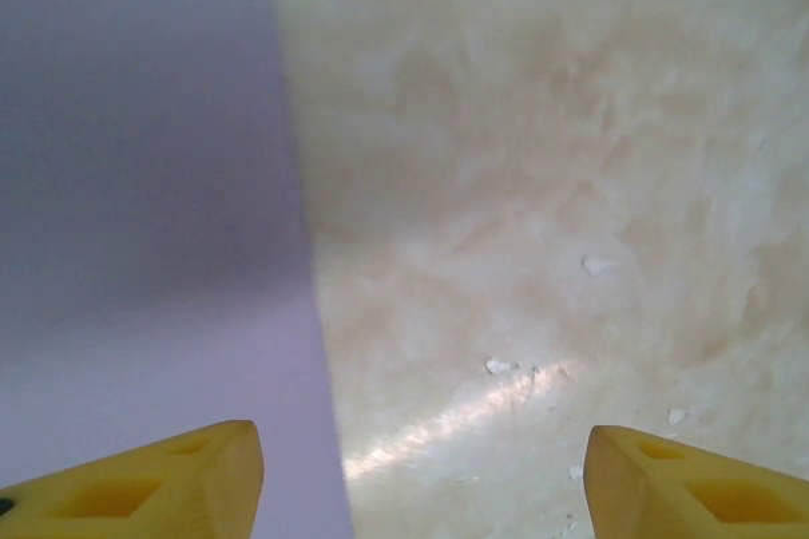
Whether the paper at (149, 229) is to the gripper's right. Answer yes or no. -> No
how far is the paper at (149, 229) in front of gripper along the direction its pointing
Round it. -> Around 0.07m
